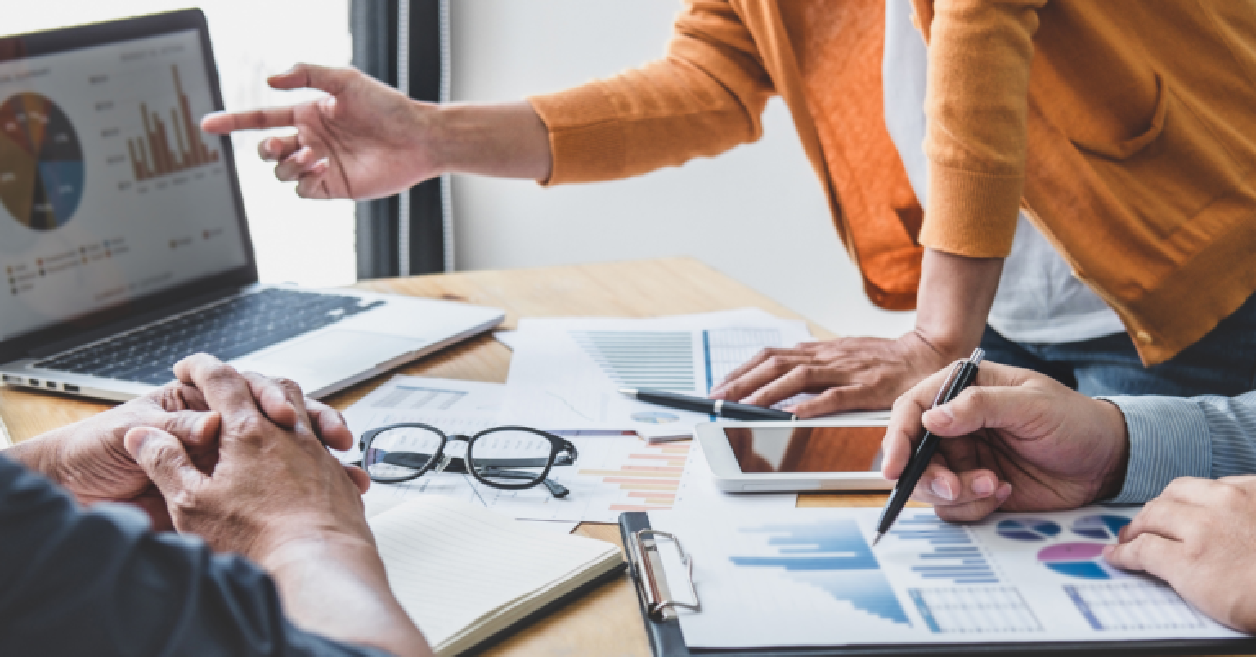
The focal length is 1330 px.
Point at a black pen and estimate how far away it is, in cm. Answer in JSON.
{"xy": [926, 445], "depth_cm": 75.4}
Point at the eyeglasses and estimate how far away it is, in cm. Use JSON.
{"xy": [481, 455], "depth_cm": 85.0}
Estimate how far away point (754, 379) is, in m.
0.95
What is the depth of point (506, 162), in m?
1.14
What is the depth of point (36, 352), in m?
0.98
